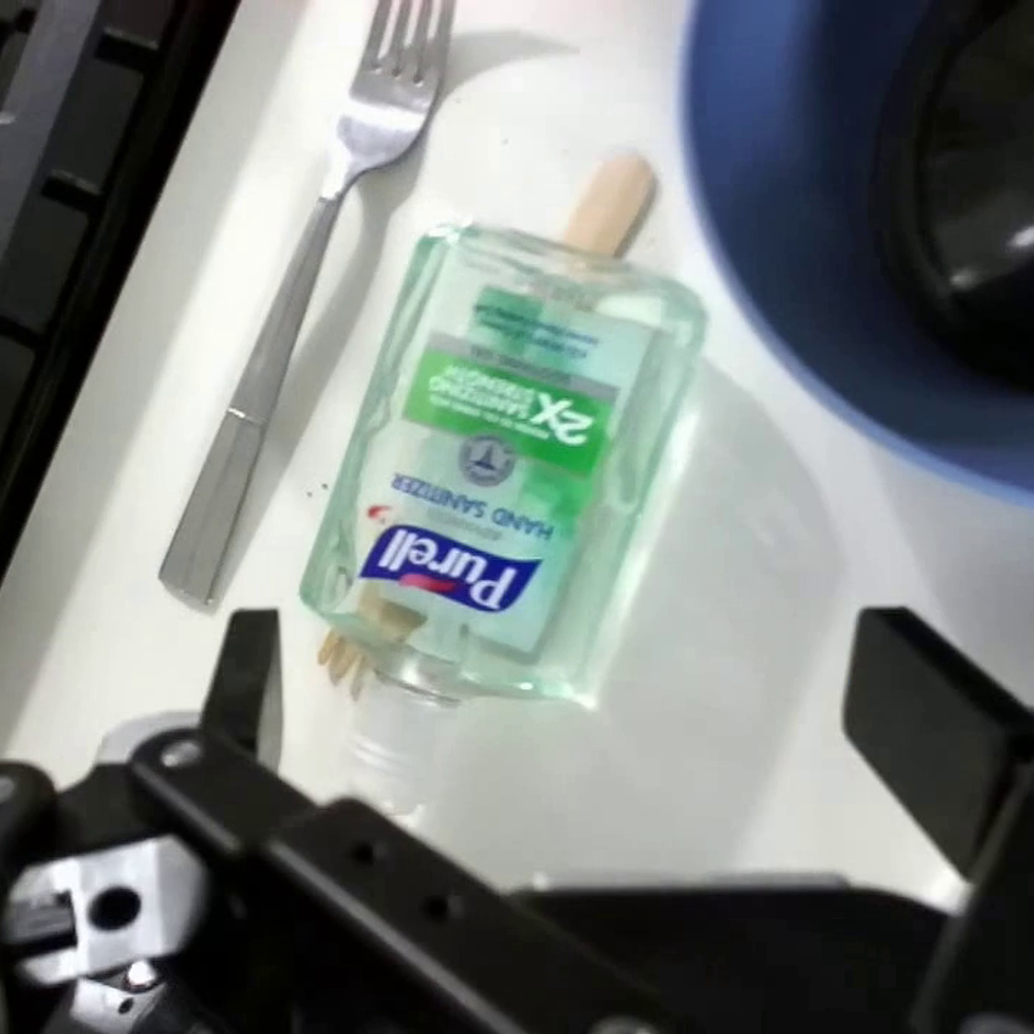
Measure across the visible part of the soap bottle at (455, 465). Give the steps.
Real size ≈ 7.2 cm
Edge pixels: (352, 432), (635, 524)
Size in the image = √((635 - 352)² + (524 - 432)²) = 298 px
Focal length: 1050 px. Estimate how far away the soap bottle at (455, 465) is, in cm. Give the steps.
Depth = focal length × real size / size in the image = 1050 × 7.2 / 298 = 25.4 cm
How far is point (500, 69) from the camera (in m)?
0.289
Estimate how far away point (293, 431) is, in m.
0.306
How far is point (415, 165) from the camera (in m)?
0.296
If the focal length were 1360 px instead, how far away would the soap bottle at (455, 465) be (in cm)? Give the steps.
Depth = focal length × real size / size in the image = 1360 × 7.2 / 298 = 32.9 cm
